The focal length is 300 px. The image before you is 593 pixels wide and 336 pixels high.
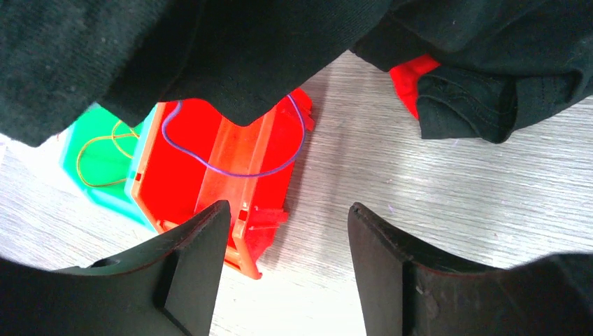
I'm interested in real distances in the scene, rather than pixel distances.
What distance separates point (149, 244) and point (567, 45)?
25.1cm

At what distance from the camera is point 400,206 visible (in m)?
0.249

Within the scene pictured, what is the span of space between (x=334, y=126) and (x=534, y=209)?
0.165 metres

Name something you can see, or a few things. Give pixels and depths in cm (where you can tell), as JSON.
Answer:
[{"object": "purple cable", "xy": [256, 175]}, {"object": "red bin", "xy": [175, 189], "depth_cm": 29.8}]

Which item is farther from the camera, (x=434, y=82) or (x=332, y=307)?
(x=332, y=307)

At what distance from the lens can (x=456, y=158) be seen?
0.779 ft

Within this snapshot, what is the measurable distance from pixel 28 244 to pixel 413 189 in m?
0.545

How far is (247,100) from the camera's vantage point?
107mm

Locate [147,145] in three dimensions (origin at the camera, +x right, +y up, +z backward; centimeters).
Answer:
(-12.8, 2.3, -26.5)

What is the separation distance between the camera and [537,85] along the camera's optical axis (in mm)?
197

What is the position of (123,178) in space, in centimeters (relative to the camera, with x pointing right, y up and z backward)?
(-20.0, -0.8, -35.5)

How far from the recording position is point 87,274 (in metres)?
0.047

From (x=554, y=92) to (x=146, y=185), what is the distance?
31.3 centimetres

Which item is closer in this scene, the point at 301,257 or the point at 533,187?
the point at 533,187

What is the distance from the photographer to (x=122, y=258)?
78 mm

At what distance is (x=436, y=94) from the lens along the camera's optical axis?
0.703 feet

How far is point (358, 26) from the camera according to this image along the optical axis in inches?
3.10

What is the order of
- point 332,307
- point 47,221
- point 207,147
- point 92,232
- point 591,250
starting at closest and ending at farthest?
point 591,250
point 332,307
point 207,147
point 92,232
point 47,221
